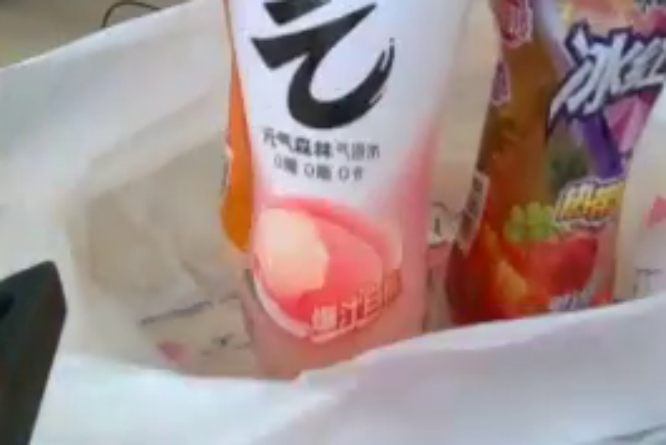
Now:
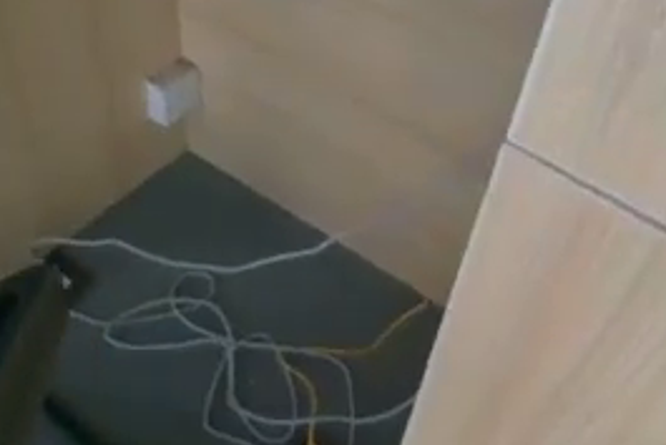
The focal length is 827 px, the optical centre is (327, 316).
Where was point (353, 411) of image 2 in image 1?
out of view
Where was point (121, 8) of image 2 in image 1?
out of view
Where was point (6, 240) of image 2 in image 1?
out of view
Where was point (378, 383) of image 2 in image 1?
out of view
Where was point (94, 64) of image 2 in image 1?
out of view
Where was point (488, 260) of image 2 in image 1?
out of view
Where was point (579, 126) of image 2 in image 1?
out of view
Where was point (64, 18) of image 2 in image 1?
out of view
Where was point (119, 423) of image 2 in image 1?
out of view
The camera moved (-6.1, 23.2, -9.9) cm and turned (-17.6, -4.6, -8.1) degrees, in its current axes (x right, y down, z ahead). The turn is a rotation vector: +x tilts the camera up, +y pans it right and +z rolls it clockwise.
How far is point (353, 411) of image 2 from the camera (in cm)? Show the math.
Match in image 1: out of view, so can't triangulate
Depth ≈ 124.9 cm
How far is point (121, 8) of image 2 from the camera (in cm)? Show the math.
Match in image 1: out of view, so can't triangulate
Depth ≈ 125.4 cm
